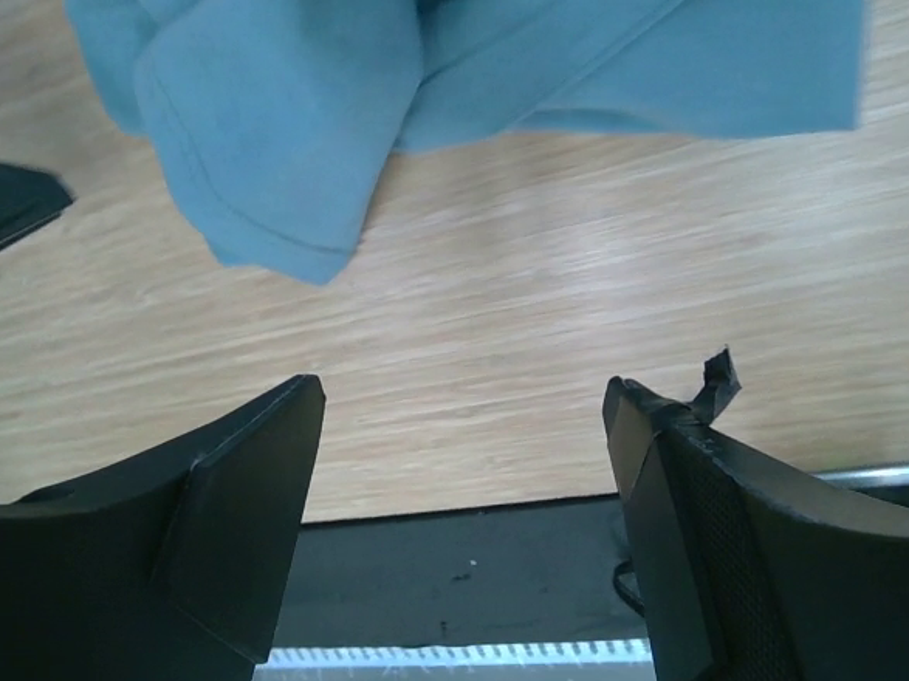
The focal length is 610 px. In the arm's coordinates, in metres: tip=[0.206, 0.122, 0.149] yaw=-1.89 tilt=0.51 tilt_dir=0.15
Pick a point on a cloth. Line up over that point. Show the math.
Cloth: pixel (273, 70)
Spot straight below the gripper: (544, 232)
Gap right in the image ≈ -0.082 m
Gap up in the image ≈ 0.070 m
Image right, in the arm's axes = (cos(yaw), sin(yaw)) = (cos(-1.89), sin(-1.89)) = (-0.314, -0.949)
Image up, in the arm's axes = (-sin(yaw), cos(yaw)) = (0.949, -0.314)
Move = gap right × image right + gap up × image up = -0.082 × (-0.314, -0.949) + 0.070 × (0.949, -0.314) = (0.092, 0.056) m
Goal = tip + move = (0.206, 0.122) + (0.092, 0.056) = (0.298, 0.178) m
Distance to move = √(0.092² + 0.056²) = 0.108 m
Already lined up (within 0.02 m)? 0.108 ≥ 0.02, so no
